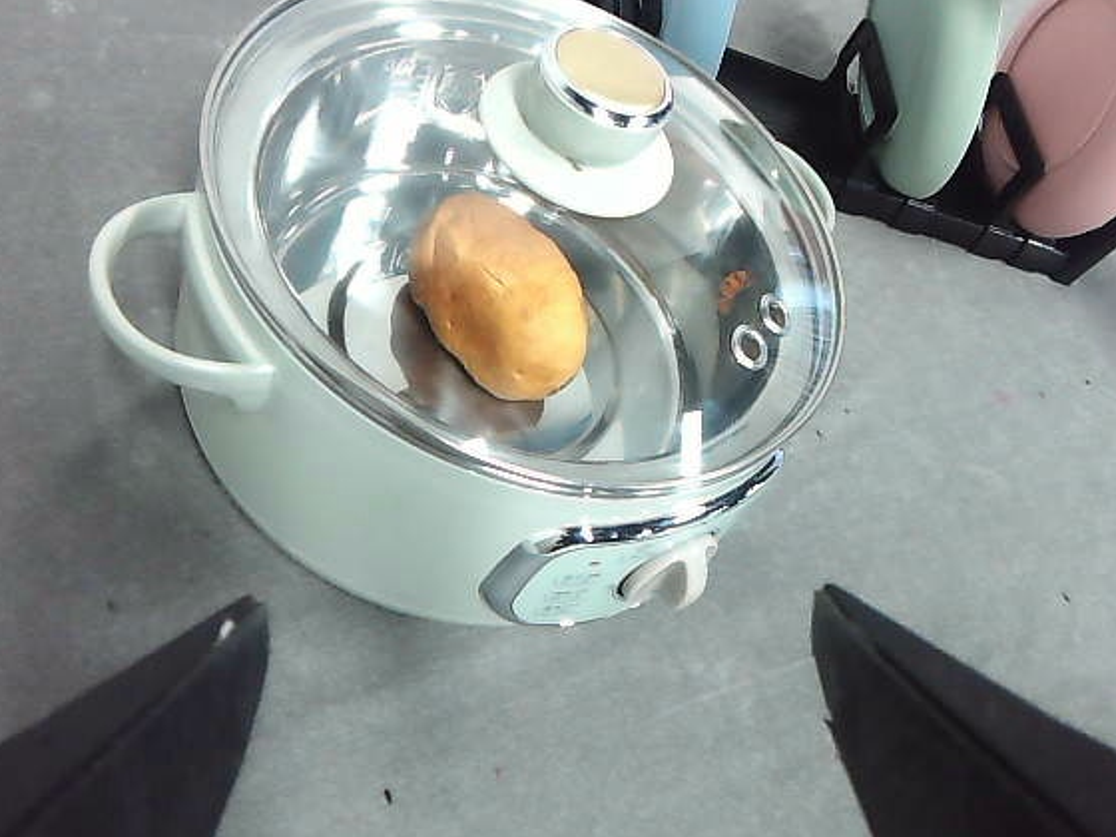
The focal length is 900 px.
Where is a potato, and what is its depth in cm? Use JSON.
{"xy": [495, 287], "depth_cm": 35.4}
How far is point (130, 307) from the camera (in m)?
0.409
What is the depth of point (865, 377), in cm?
55.9
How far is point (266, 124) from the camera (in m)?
0.318
